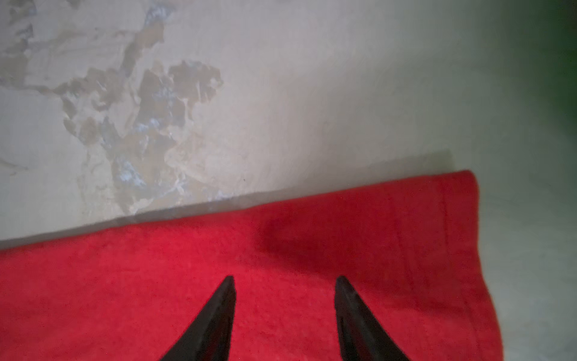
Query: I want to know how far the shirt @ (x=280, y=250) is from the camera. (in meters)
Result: 0.118
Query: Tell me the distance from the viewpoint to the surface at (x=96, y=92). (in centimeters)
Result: 14.5
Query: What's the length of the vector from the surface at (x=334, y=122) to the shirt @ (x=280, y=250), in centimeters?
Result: 7.5
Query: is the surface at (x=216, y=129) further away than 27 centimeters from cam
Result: no
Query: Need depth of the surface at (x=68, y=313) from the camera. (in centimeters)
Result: 15.1
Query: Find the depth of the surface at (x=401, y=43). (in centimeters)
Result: 10.8
